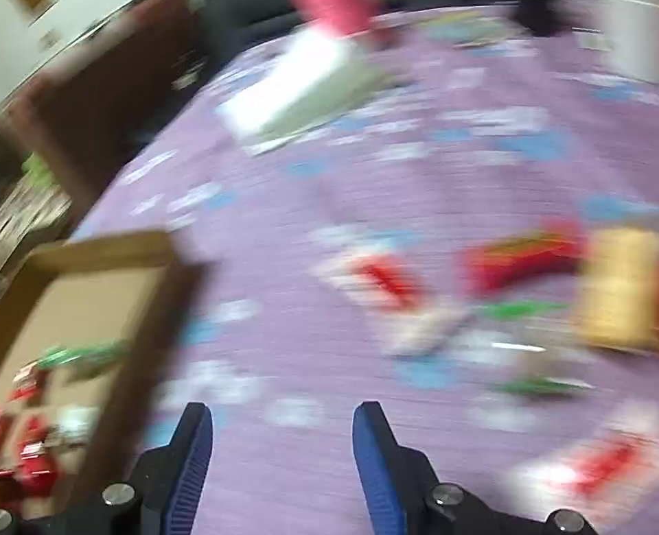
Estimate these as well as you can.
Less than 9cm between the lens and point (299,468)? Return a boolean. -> false
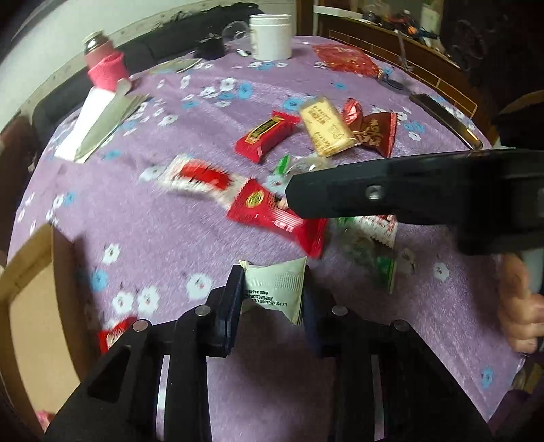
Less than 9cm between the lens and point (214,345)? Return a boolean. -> true
